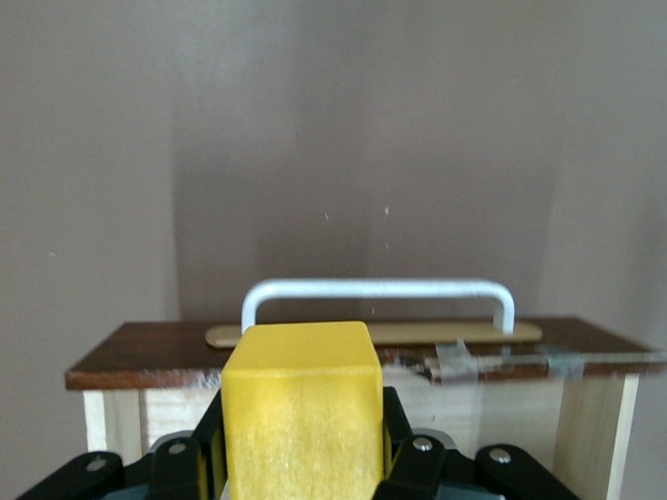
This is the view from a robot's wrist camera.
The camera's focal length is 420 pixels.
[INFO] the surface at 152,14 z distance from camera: 13 in
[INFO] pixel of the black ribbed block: Can't see any black ribbed block
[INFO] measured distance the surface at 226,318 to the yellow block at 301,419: 11 in
